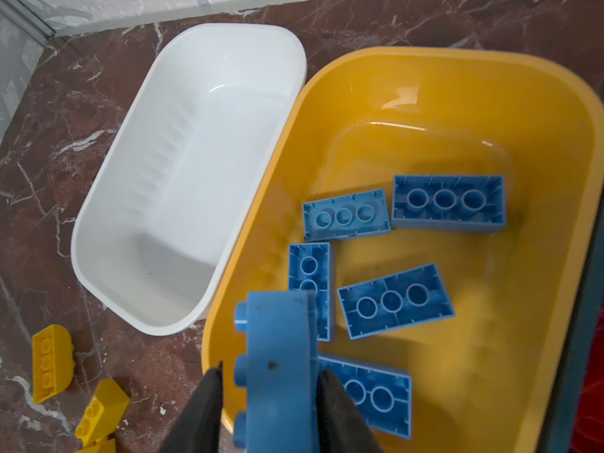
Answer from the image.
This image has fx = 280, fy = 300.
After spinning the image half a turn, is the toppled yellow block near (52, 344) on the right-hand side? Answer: Yes
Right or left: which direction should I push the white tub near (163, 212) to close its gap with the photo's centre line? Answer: Right
